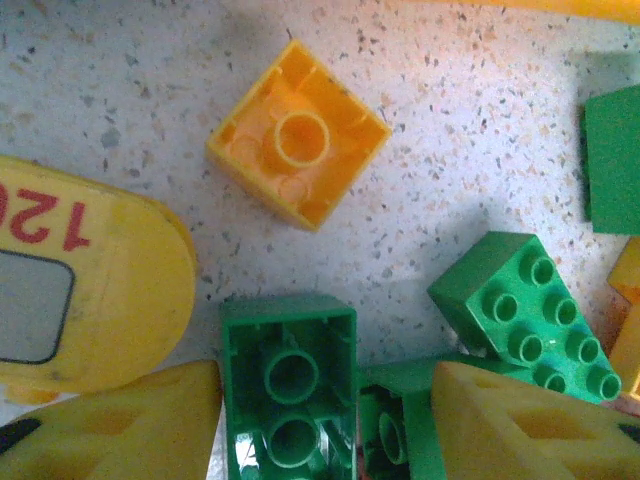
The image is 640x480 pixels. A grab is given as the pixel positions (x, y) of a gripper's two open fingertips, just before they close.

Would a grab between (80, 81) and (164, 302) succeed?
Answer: No

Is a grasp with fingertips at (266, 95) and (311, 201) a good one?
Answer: No

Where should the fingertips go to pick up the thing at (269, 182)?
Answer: [[205, 77], [361, 212]]

